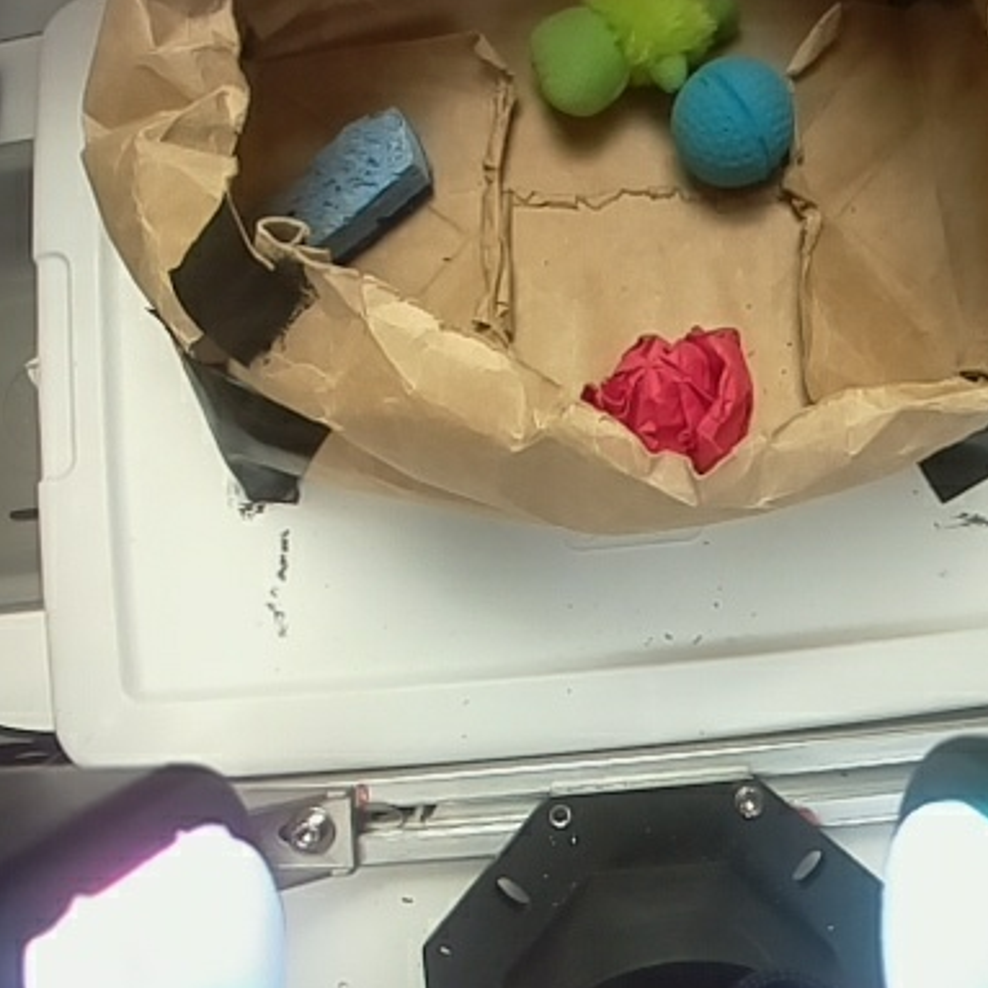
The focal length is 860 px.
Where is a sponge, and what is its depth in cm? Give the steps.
Pixel: (354, 179)
Edges: (324, 147), (395, 218)
Span in pixels = √((395 - 324)² + (218 - 147)²) = 100 px
Actual span ≈ 3.3 cm
Distance = focal length · actual span / span in pixels = 860 · 3.3 / 100 = 28.4 cm
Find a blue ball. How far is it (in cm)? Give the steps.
Pixel: (736, 125)
Edges: (732, 55), (732, 189)
Span in pixels = 189 - 55 = 134 px
Actual span ≈ 4.2 cm
Distance = focal length · actual span / span in pixels = 860 · 4.2 / 134 = 27.0 cm
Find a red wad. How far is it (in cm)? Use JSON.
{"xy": [677, 393], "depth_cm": 25.2}
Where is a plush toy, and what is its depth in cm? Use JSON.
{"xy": [633, 34], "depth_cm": 27.3}
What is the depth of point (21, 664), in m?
0.310
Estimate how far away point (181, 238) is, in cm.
18.2
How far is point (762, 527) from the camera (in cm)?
29.2
